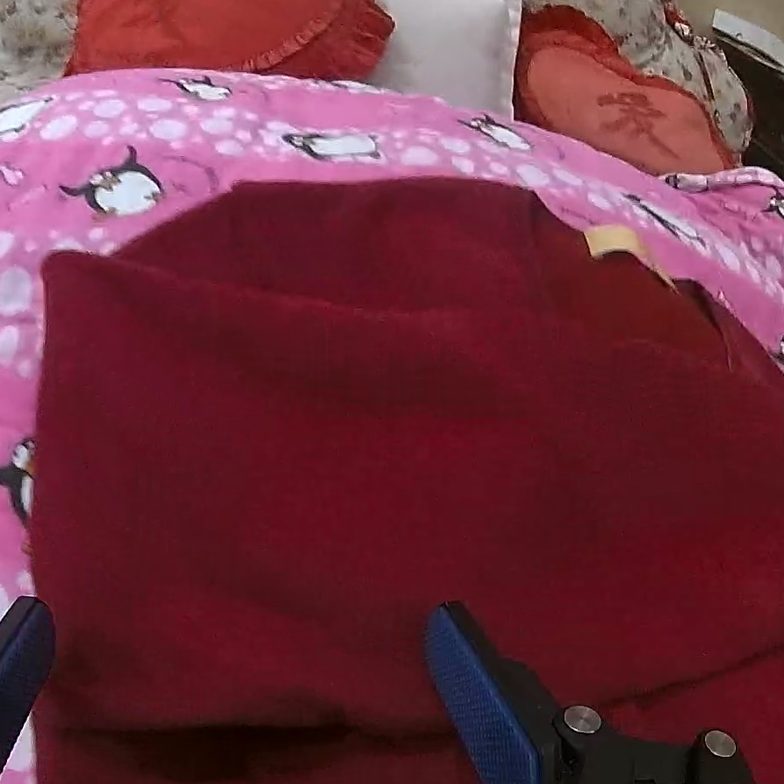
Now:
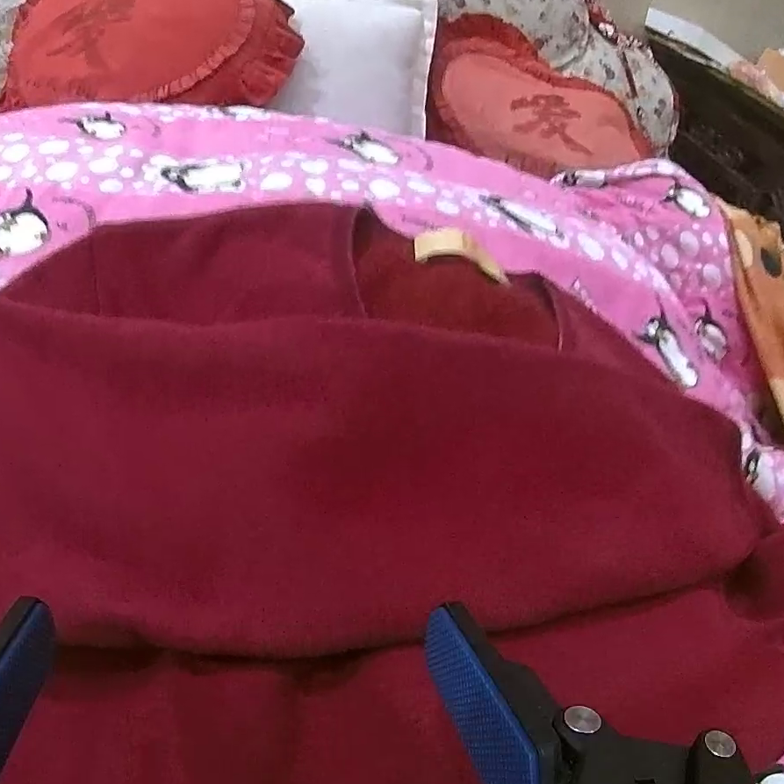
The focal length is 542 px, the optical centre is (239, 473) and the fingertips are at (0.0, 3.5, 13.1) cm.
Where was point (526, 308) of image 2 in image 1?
[692, 318]
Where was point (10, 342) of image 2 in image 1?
[138, 316]
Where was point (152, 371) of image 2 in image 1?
[314, 359]
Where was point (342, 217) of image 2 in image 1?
[516, 200]
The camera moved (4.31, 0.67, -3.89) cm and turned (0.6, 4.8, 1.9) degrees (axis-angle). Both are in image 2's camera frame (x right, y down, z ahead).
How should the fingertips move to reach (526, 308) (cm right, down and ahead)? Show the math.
Same point in image 1: (692, 318)
Lens distortion: too large to triangulate
Depth by eye ≈ 21.2 cm
Right of the camera ≈ 13.0 cm
Down from the camera ≈ -7.5 cm
From the fingertips = (right, down, depth) - fingertips = (13.0, -7.5, 21.2) - (0.0, 3.5, 13.1) = (13.0, -11.0, 8.1) cm
Between the fingers? no
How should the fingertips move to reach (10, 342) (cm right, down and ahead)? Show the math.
Same point in image 1: (138, 316)
Lens distortion: too large to triangulate
Depth by eye ≈ 19.4 cm
Right of the camera ≈ -9.0 cm
Down from the camera ≈ -5.1 cm
From the fingertips = (right, down, depth) - fingertips = (-9.0, -5.1, 19.4) - (0.0, 3.5, 13.1) = (-9.0, -8.6, 6.3) cm
Between the fingers? no
